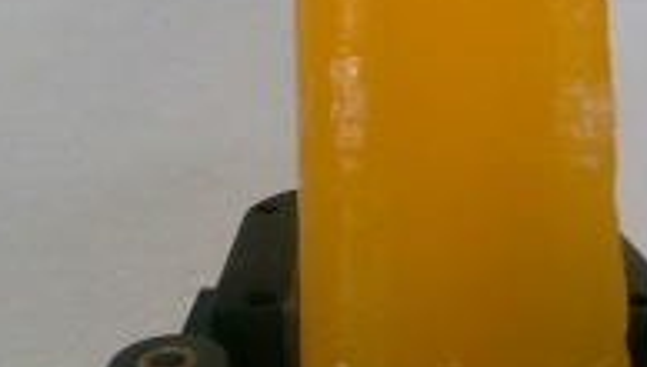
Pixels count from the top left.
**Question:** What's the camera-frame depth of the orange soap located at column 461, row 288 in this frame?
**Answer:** 7.3cm

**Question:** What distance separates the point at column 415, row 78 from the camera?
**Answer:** 7.7cm

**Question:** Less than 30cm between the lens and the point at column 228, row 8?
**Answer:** Yes

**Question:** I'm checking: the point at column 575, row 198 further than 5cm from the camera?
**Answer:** Yes

